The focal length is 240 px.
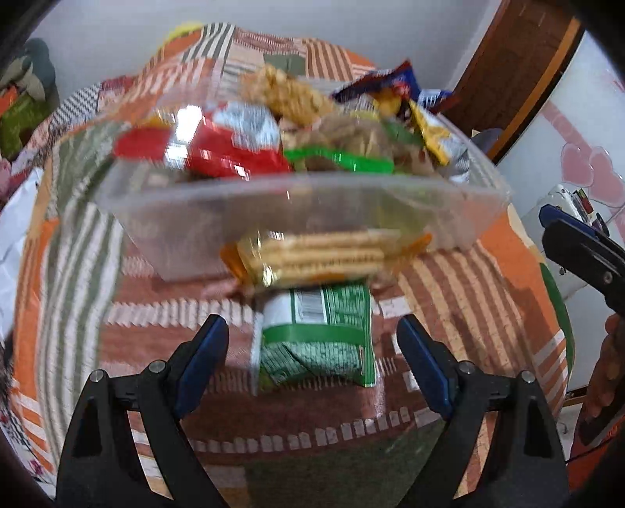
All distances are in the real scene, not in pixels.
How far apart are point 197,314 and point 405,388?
0.12 metres

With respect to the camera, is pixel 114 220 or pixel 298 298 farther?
pixel 114 220

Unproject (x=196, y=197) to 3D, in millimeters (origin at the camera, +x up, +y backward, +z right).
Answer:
(20, -79, -43)

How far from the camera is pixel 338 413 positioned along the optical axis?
99 millimetres

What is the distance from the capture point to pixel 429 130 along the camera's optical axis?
0.464 ft

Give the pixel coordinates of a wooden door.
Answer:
(519,66)

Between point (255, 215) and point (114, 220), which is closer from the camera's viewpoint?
point (255, 215)

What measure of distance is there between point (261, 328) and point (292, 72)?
53.8 cm

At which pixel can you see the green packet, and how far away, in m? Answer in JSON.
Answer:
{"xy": [316, 340], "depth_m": 0.102}

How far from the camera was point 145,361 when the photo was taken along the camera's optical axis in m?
0.10

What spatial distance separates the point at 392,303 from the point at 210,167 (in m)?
0.13

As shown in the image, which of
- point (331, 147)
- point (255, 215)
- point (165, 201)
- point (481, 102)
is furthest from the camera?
point (481, 102)

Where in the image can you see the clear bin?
[305,206]

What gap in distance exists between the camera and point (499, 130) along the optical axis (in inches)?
44.67

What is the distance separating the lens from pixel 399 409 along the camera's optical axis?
10.1 cm

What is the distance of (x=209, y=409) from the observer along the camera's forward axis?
0.301 feet

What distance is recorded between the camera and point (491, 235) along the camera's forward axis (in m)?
0.21

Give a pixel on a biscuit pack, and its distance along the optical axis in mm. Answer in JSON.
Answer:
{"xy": [312, 256], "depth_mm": 104}

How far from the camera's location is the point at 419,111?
0.15 m

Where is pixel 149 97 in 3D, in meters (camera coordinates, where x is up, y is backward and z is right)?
(0.257, -0.264, -0.271)

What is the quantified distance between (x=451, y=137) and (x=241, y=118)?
0.15 metres
